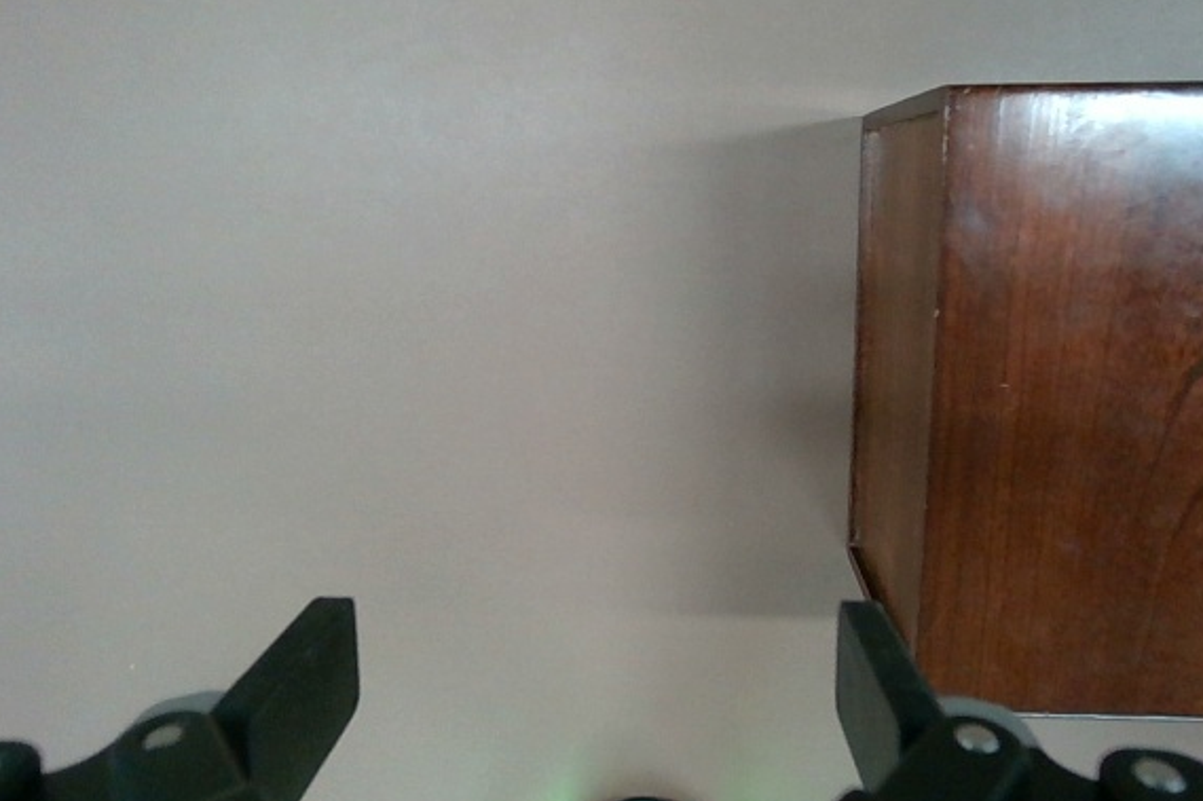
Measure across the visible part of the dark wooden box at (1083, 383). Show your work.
Real size ≈ 33.8 cm
Opposite edges: (1083, 85), (1083, 711)
Apparent size = 711 - 85 = 626 px
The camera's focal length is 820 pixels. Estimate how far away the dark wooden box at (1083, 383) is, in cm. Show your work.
Depth = focal length × real size / apparent size = 820 × 33.8 / 626 = 44.3 cm
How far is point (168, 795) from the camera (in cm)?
9.8
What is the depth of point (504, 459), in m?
0.675
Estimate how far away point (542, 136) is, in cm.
62.6
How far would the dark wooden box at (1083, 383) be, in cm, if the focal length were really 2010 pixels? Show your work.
Depth = focal length × real size / apparent size = 2010 × 33.8 / 626 = 108.5 cm
